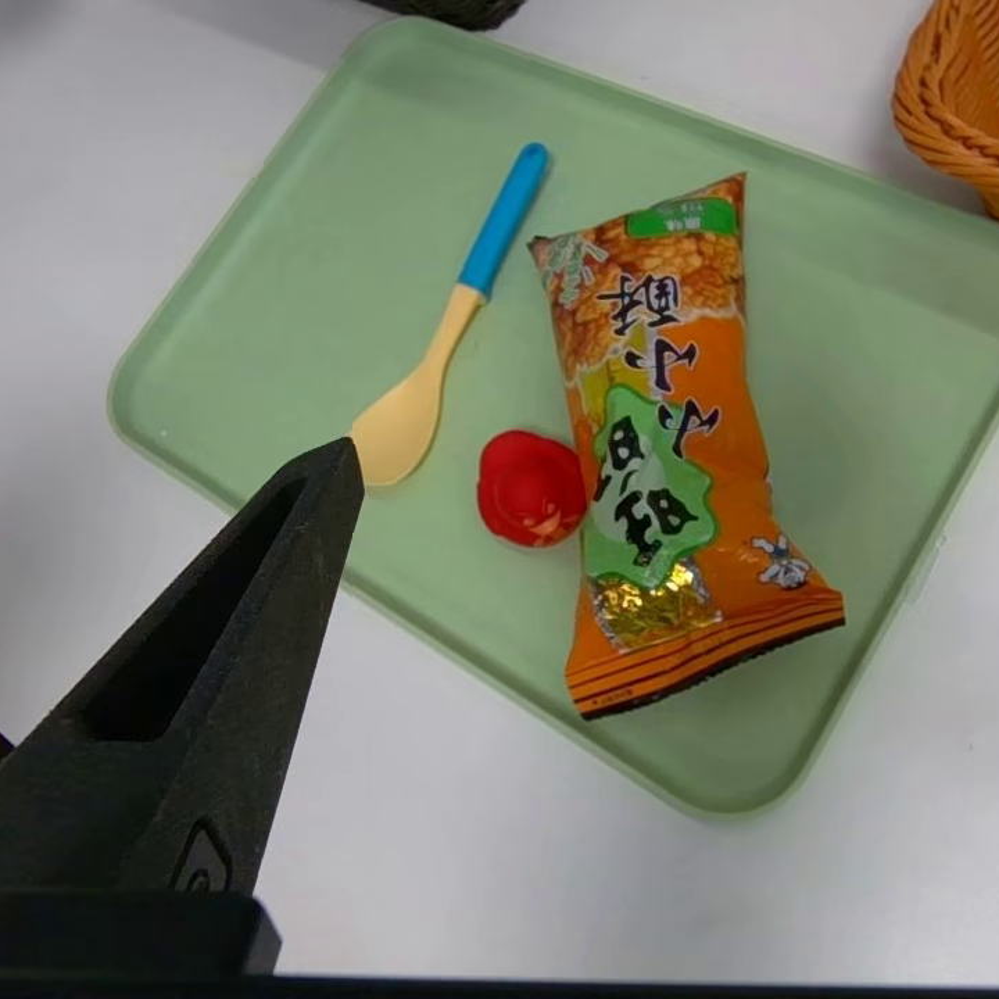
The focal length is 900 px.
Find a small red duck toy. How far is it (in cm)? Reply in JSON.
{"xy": [529, 473], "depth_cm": 35.8}
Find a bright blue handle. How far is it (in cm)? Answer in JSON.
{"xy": [523, 182], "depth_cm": 42.2}
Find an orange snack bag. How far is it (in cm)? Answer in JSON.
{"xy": [702, 587], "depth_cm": 31.3}
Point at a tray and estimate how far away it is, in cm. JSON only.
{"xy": [899, 289], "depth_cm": 38.4}
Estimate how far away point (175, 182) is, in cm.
49.7
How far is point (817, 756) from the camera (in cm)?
33.1
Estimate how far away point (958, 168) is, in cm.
30.5
